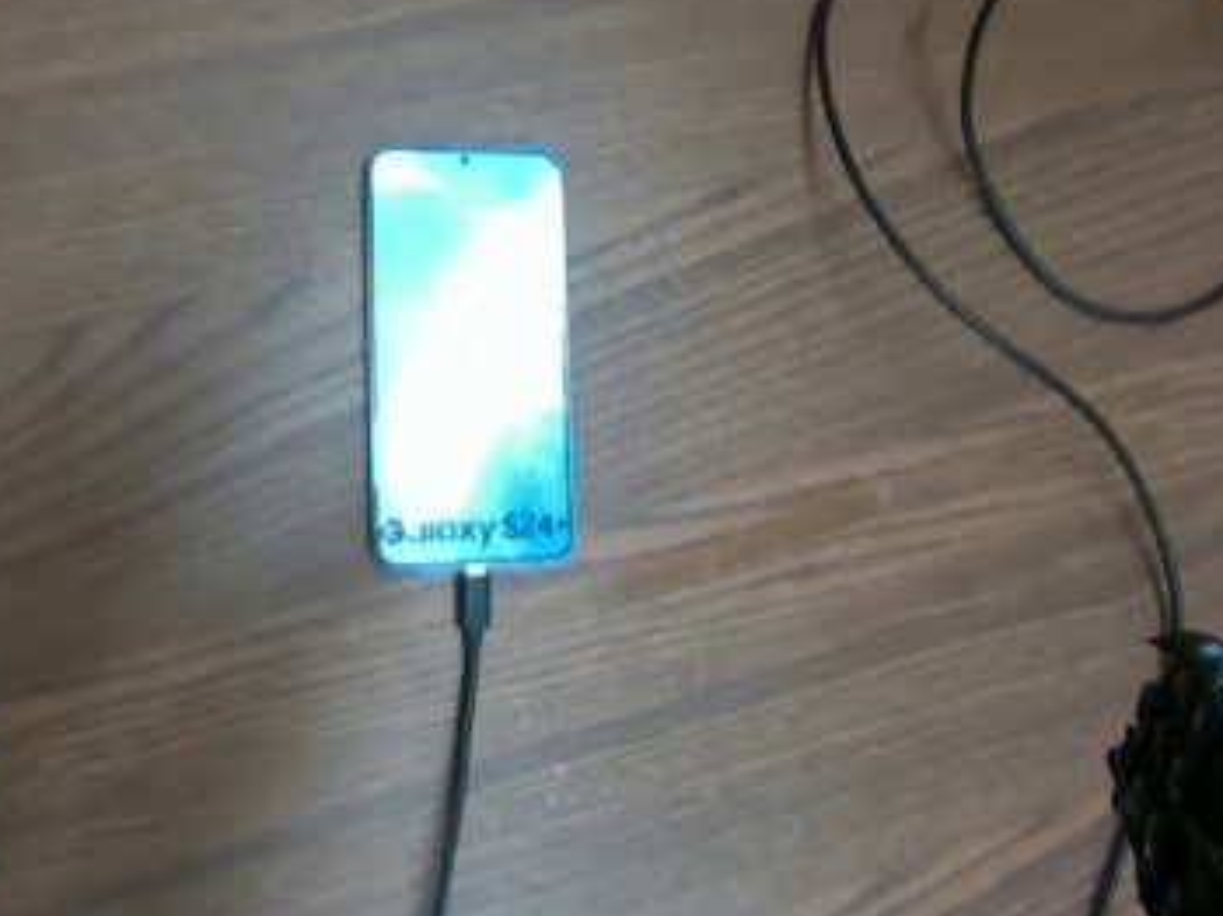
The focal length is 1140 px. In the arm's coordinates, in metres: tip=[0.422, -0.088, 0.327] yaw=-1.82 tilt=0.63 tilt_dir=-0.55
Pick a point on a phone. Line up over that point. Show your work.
Phone: at (469, 428)
Where the gripper would land: (318, 539)
Error right in the image ≈ 0.054 m
Error up in the image ≈ 0.042 m
Image right, in the arm's axes = (cos(yaw), sin(yaw)) = (cos(-1.82), sin(-1.82)) = (-0.247, -0.969)
Image up, in the arm's axes = (-sin(yaw), cos(yaw)) = (0.969, -0.247)
Move = error right × image right + error up × image up = 0.054 × (-0.247, -0.969) + 0.042 × (0.969, -0.247) = (0.027, -0.063) m
Goal = tip + move = (0.422, -0.088) + (0.027, -0.063) = (0.449, -0.151) m
Length of the move = √(0.027² + (-0.063)²) = 0.069 m
Lined up before the move (within 0.02 m)? 0.069 ≥ 0.02, so no
